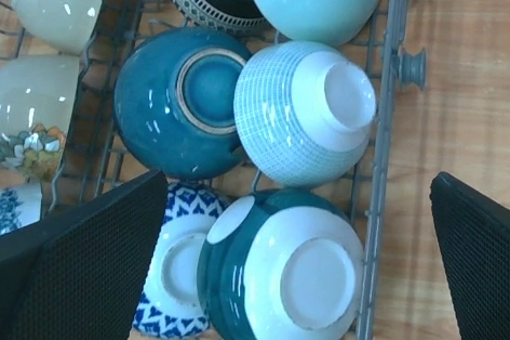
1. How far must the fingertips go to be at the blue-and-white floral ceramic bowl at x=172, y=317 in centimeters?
approx. 21.5 cm
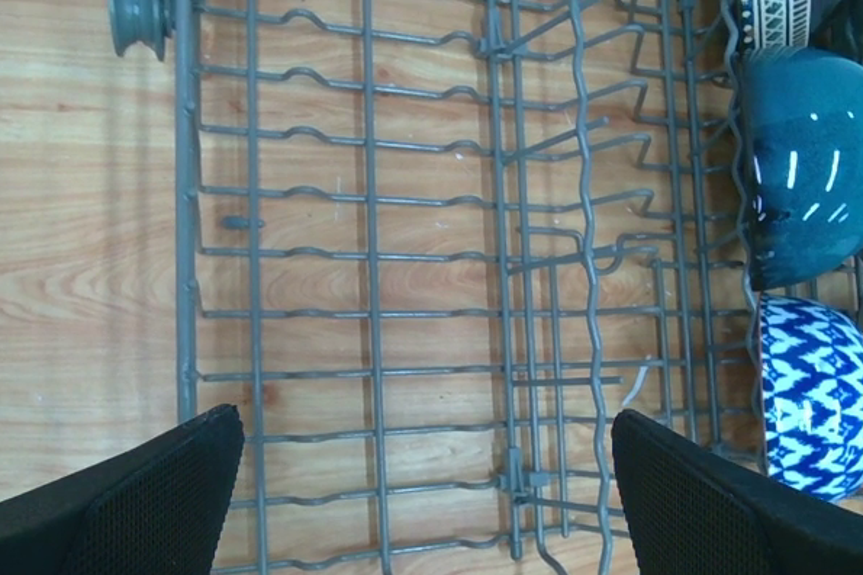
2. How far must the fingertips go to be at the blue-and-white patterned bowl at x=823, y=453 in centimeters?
approx. 22.3 cm
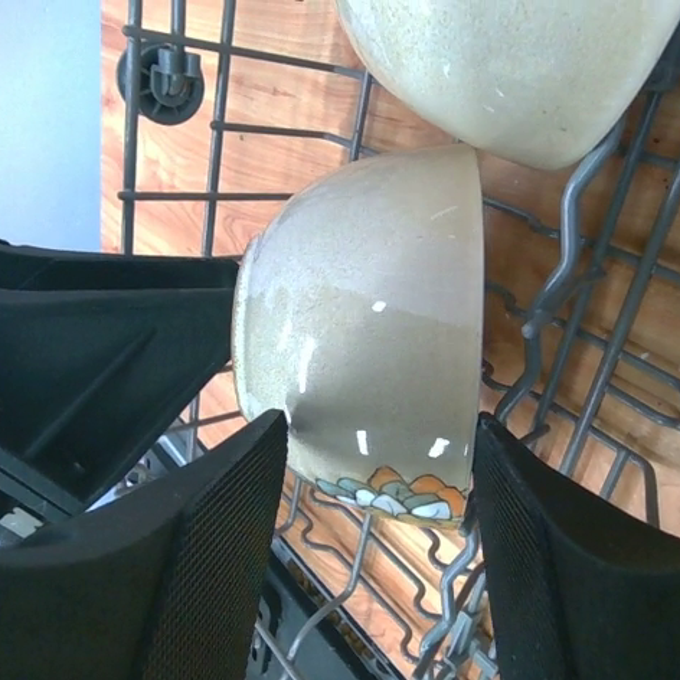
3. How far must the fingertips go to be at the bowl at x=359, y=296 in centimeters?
approx. 3.1 cm
